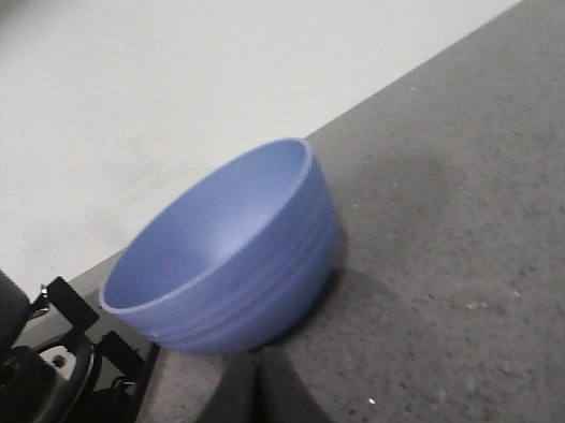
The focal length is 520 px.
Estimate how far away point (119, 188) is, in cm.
61.2
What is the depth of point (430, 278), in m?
0.258
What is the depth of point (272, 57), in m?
0.534
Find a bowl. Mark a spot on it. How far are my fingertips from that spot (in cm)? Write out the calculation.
Where the fingertips would meet: at (263, 389), depth ≈ 11.7 cm
Bowl: at (229, 267), depth ≈ 23.0 cm
Forward = object depth - fingertip depth = 23.0 - 11.7 = 11.3 cm
Right of the fingertips ≈ -1.4 cm
Down from the fingertips ≈ -2.2 cm
Distance = √(forward² + right² + down²) = √(11.3² + (-1.4)² + (-2.2)²) = 11.6 cm
